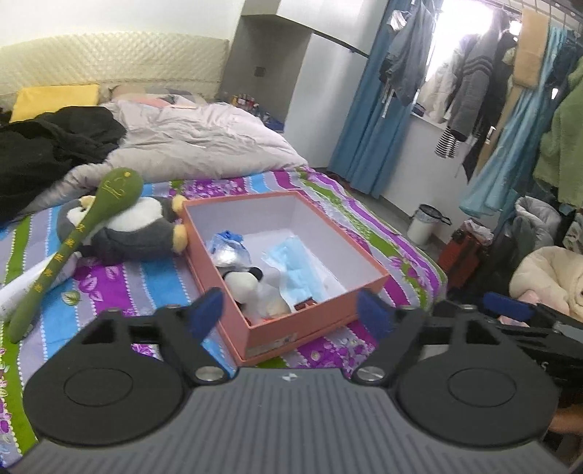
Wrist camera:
I'd like the distance from the camera to the green plush spoon. (in inches) 15.3 inches
Give me the depth of point [209, 119]. (in inches) 48.4 inches
Point to a penguin plush. [135, 233]
